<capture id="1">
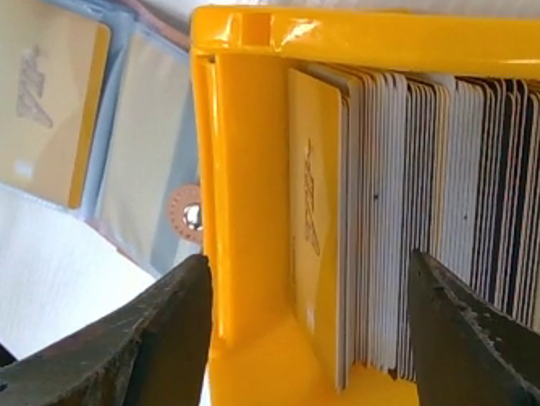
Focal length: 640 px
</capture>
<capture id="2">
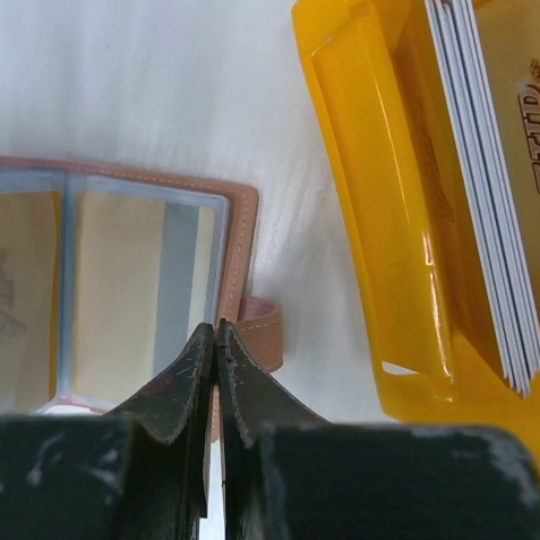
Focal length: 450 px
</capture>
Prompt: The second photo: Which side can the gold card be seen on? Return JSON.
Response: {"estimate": "right"}

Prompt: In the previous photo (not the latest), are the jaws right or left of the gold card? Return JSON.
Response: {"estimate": "right"}

